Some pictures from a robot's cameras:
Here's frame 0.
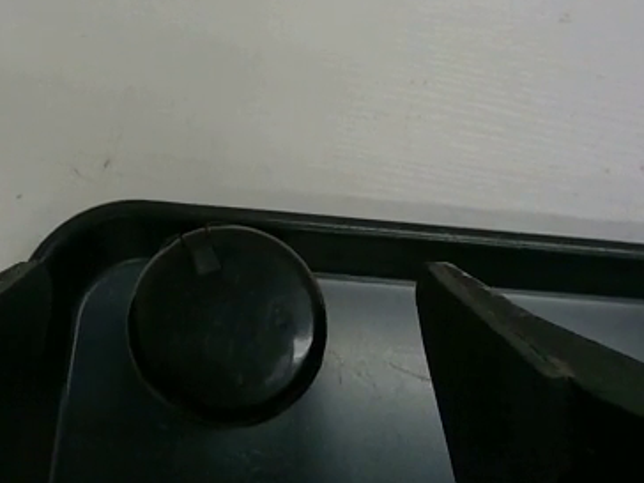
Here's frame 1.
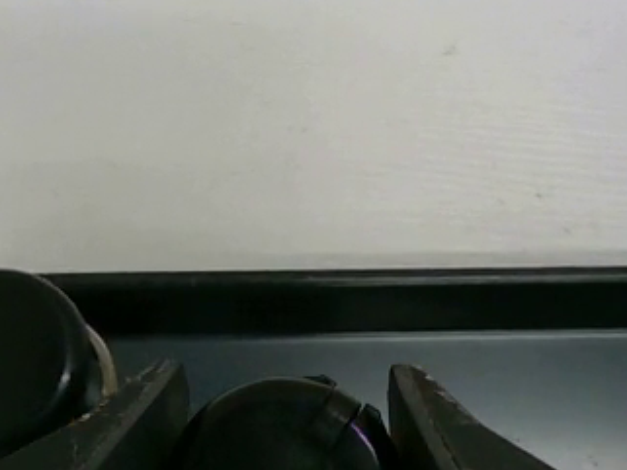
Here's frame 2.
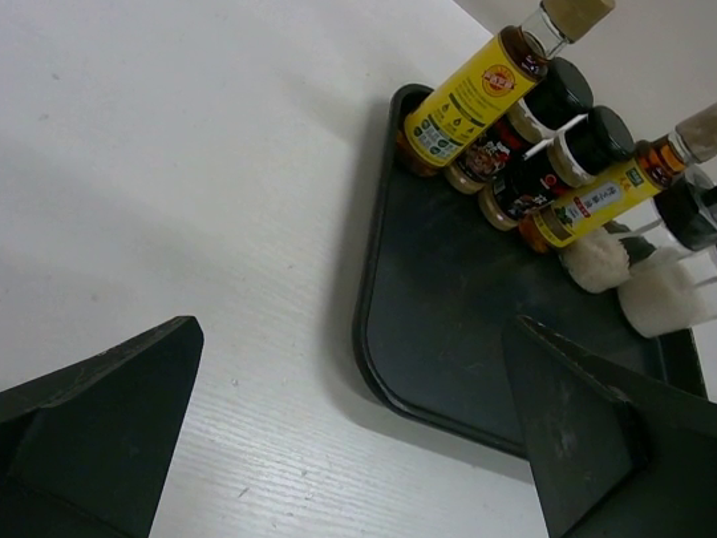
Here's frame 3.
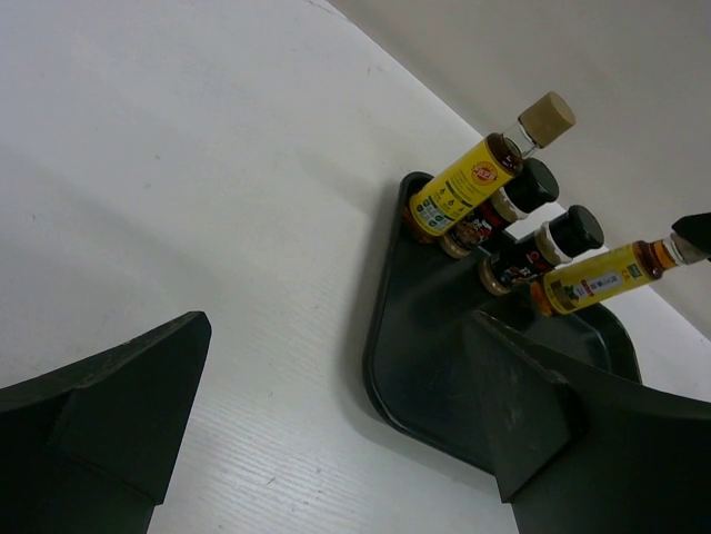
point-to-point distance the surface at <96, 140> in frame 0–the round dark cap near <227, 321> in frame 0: 13.9 centimeters.
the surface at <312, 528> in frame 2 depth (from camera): 22.3 centimeters.
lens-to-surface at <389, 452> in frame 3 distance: 27.5 centimeters.
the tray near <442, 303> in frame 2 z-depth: 32.5 centimeters.
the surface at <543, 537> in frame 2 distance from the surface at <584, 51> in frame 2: 48.9 centimeters.
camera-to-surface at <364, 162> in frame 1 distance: 29.0 centimeters.
